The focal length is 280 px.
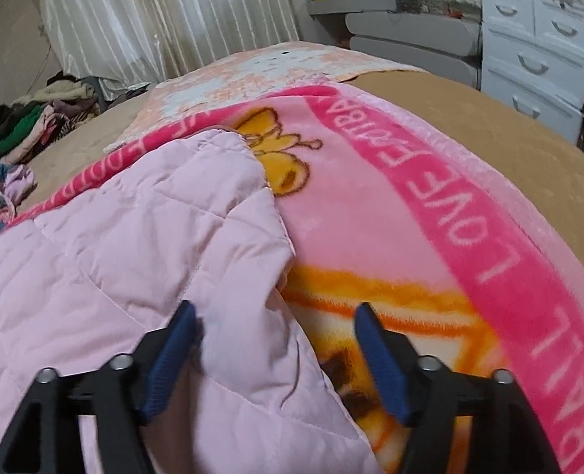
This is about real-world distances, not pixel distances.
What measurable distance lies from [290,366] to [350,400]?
72 mm

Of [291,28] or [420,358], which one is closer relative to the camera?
[420,358]

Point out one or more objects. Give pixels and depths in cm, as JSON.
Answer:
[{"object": "blanket", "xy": [437, 228], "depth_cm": 19.9}]

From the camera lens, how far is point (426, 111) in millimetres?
342

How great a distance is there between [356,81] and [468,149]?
12.05 inches

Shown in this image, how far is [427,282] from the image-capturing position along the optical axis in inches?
6.72

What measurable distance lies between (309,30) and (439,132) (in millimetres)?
2543

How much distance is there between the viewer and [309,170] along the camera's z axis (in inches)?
11.18

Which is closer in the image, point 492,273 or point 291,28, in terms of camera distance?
point 492,273

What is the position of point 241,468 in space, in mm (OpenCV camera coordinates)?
(-14, 70, 63)

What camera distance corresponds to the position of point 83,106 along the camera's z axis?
156.7 centimetres

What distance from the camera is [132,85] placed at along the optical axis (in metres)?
1.93

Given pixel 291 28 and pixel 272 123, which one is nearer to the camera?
pixel 272 123

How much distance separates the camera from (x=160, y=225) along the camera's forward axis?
0.459 ft

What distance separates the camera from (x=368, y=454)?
0.234ft

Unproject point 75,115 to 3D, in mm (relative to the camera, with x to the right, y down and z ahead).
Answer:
(-1620, -928, 1492)

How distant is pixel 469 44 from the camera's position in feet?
2.66

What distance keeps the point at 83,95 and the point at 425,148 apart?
2.33 metres
